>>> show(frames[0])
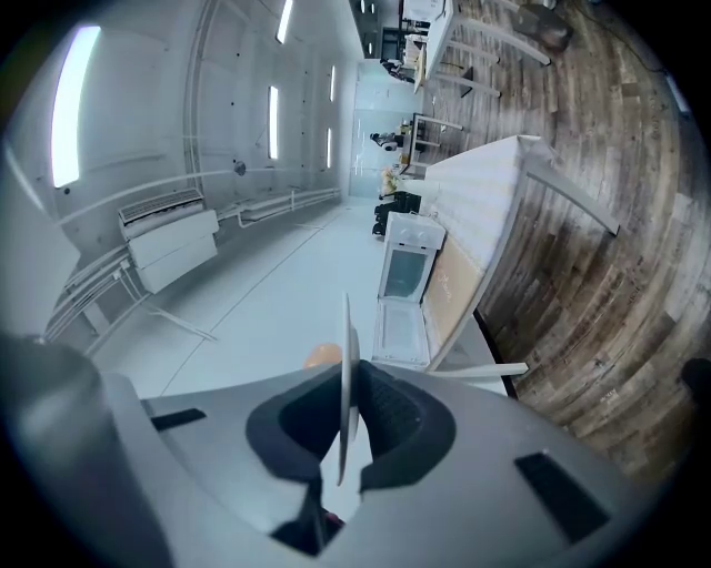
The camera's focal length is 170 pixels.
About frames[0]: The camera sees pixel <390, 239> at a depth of 0.704 m.
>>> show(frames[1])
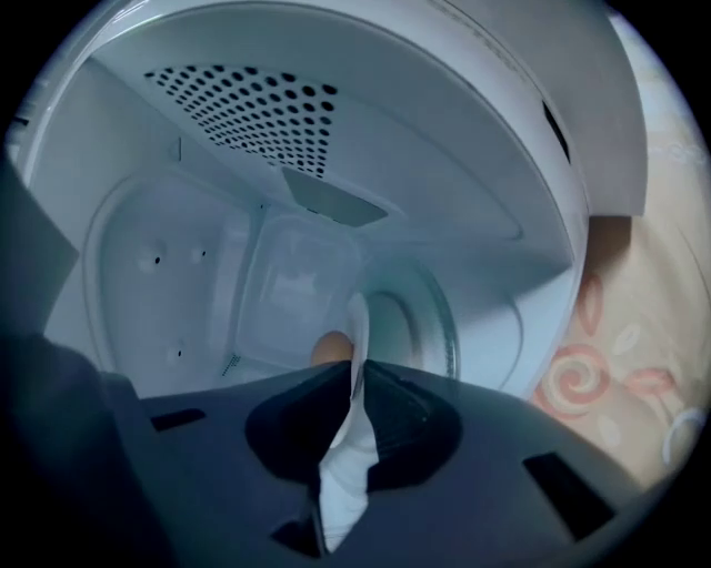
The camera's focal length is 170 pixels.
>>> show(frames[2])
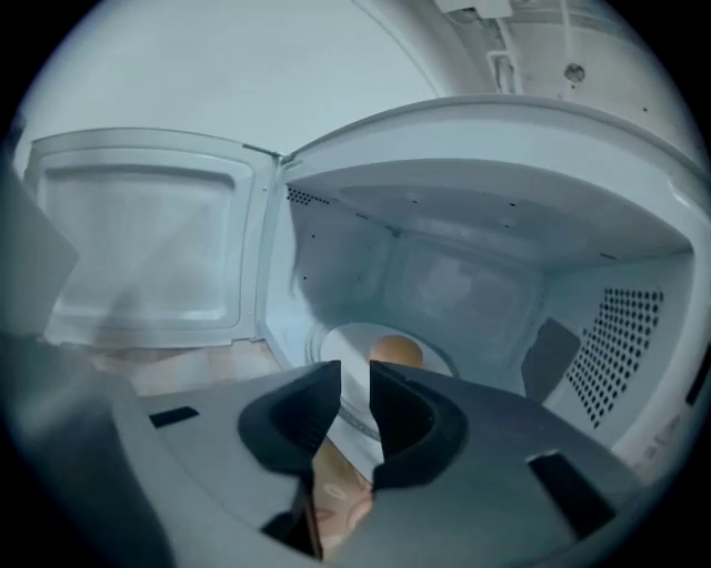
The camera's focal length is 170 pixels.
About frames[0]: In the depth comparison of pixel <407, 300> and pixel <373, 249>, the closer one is pixel <407, 300>.
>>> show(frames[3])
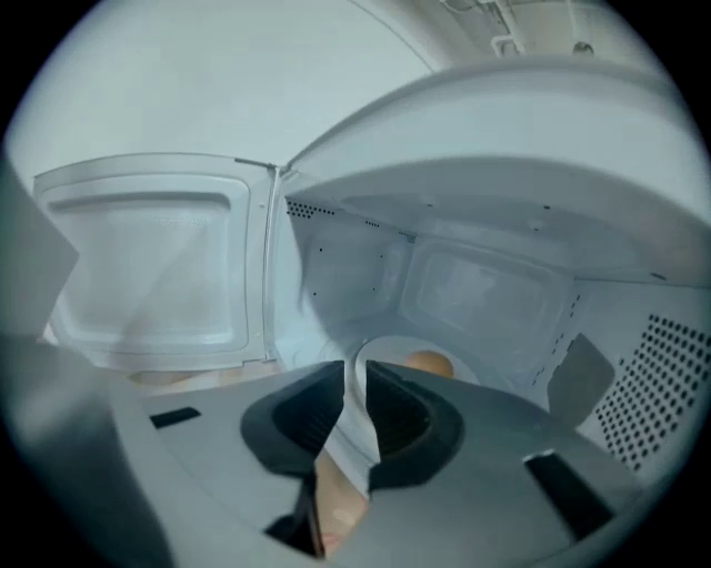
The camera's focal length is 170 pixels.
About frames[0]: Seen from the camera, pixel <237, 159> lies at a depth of 2.163 m.
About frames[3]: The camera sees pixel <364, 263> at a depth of 0.269 m.
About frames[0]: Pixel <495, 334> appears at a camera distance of 1.039 m.
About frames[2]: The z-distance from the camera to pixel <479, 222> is 0.174 m.
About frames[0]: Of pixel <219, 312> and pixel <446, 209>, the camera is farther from pixel <219, 312>.
